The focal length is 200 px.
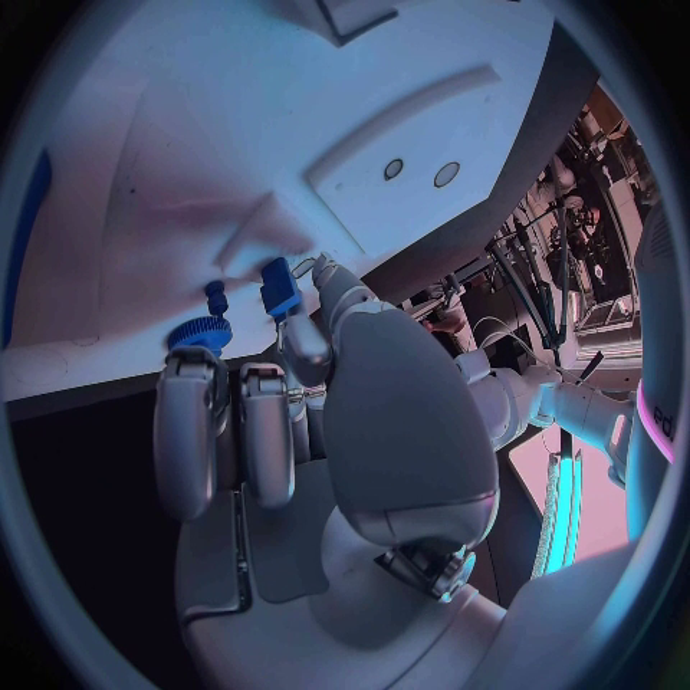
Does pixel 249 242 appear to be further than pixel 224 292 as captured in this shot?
No

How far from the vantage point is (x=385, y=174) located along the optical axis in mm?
88

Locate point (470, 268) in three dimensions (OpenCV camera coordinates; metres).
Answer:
(0.815, -0.383, 1.004)

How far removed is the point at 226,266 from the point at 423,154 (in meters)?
0.12

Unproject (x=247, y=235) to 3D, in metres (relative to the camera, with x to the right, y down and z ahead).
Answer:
(-0.047, -0.045, 0.087)

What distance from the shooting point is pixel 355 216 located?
112 mm

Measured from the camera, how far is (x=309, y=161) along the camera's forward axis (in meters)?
0.07

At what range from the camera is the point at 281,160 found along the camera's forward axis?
6.7cm

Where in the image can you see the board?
(216,130)

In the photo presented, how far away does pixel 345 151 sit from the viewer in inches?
2.84

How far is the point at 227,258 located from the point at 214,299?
0.03m

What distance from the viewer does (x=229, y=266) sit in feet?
0.32

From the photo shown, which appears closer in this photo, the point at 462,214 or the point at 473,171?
the point at 473,171

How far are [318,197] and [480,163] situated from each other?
12.7cm

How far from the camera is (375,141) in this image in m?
0.07

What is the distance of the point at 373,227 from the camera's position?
132 mm

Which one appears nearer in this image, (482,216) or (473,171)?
(473,171)

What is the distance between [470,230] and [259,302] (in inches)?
12.82
